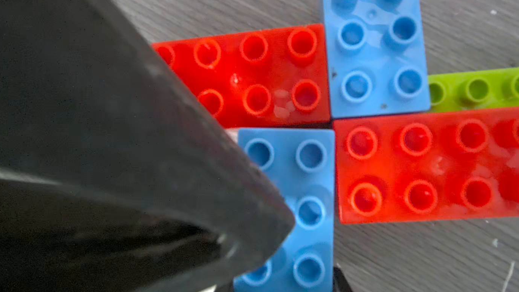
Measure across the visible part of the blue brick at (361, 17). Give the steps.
Actual span ~ 3.0 cm
Edges: (324, 21), (420, 11)
Apparent span = sqrt((420 - 324)**2 + (21 - 11)**2) = 97 px
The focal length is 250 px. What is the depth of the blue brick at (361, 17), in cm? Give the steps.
Depth = focal length * actual span / apparent span = 250 * 3.0 / 97 = 7.7 cm
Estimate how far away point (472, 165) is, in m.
0.071
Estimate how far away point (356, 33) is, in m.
0.079
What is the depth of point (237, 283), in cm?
7.8
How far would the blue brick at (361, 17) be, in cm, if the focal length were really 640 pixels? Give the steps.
Depth = focal length * actual span / apparent span = 640 * 3.0 / 97 = 19.8 cm
